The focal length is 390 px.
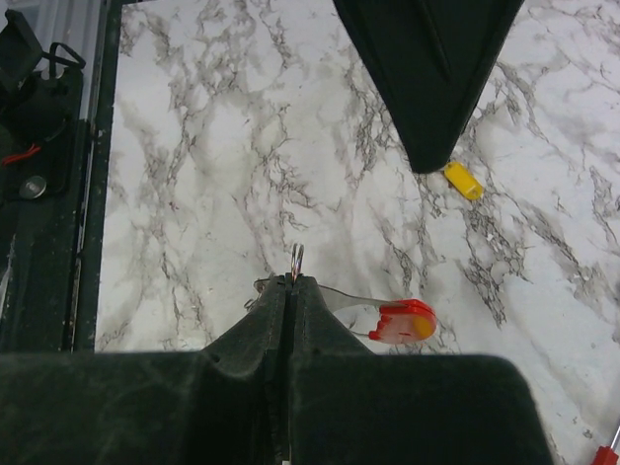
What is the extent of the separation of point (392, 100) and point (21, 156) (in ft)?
1.592

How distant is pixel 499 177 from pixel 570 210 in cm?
7.8

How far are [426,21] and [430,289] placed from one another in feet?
0.944

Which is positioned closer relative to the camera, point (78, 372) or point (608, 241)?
point (78, 372)

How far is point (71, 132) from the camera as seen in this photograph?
0.469 metres

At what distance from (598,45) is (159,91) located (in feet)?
1.886

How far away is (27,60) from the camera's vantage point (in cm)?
39.2

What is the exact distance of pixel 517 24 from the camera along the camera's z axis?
0.522 meters

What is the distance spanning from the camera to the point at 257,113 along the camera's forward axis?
1.559 feet

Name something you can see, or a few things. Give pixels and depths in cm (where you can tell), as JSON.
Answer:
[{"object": "table", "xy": [211, 144], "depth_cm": 45.8}, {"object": "red tag", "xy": [402, 322]}, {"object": "yellow key", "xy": [462, 181], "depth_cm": 41.2}, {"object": "keyring", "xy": [296, 259]}]

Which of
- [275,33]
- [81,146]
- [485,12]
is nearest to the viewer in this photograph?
[485,12]

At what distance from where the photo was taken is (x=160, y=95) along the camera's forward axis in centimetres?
49.7

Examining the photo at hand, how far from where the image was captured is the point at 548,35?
51.1 cm

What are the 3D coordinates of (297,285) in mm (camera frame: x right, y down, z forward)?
(-4, 18, 129)

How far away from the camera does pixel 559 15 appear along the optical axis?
0.526 metres

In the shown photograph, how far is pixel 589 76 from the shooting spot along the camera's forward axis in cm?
47.7

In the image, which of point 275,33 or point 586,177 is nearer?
point 586,177

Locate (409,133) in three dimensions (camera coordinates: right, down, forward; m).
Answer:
(0.037, -0.036, 0.143)
